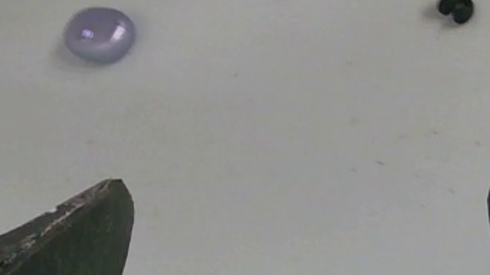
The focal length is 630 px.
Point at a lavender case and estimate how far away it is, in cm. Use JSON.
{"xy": [99, 35], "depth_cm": 51.7}
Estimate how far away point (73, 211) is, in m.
0.118
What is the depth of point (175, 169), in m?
0.453
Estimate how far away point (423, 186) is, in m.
0.388
